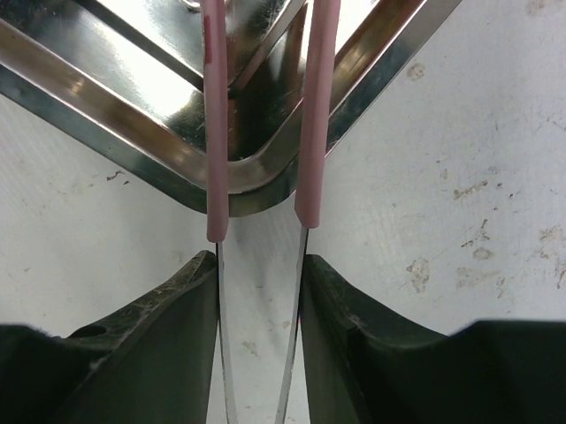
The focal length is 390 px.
Q: What is the range offset of pixel (110,137) behind pixel (317,177)? A rough figure will do.
A: 28 mm.
Q: in the picture how much farther away pixel (233,228) is than pixel (110,71)
A. 18 mm
B. 37 mm
A: B.
Q: How much distance separates the camera from pixel (225,245)?
A. 183 mm
B. 95 mm
C. 26 mm
D. 50 mm
A: A.
Q: How far apart are pixel (143,98) and pixel (225,245) in real space, point to point?
A. 123 mm
B. 201 mm
C. 75 mm
D. 328 mm
A: C.
Q: What's the camera depth reading for pixel (143,98)?
A. 147 mm
B. 247 mm
A: A.
Q: I need to know if pixel (555,48) is closer than 80 mm to the camera.
A. No
B. Yes
A: A.
